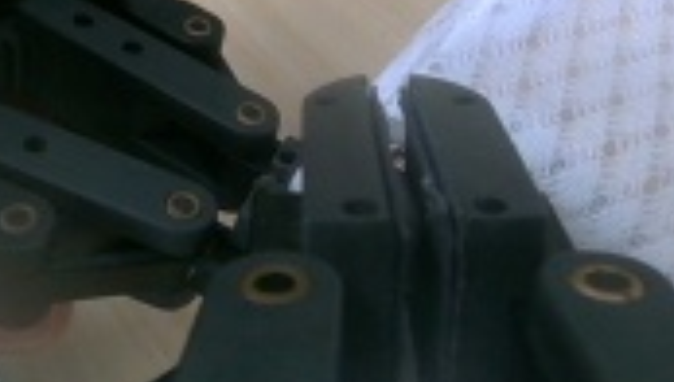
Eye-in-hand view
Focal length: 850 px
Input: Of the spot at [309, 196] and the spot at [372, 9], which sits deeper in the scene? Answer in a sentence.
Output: Looking at the spot at [309, 196] and the spot at [372, 9], the one further back is the spot at [372, 9].
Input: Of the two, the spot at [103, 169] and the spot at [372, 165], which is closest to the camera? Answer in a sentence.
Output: For the spot at [103, 169] versus the spot at [372, 165], closer to the camera is the spot at [372, 165].
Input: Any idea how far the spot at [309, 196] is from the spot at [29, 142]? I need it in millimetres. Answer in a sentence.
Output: The distance of the spot at [309, 196] from the spot at [29, 142] is about 45 millimeters.
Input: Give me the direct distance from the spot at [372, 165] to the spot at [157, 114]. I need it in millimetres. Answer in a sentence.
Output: Between the spot at [372, 165] and the spot at [157, 114], the distance is 44 millimeters.
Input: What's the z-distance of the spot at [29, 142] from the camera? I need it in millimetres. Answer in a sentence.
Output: The depth at the spot at [29, 142] is 105 millimeters.
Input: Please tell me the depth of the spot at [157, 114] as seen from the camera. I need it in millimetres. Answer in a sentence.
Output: From where the picture was taken, the spot at [157, 114] is about 117 millimeters away.
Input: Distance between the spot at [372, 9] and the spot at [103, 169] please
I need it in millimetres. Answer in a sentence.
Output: As the crow flies, the spot at [372, 9] to the spot at [103, 169] is 123 millimeters.
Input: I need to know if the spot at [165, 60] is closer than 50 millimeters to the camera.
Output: no
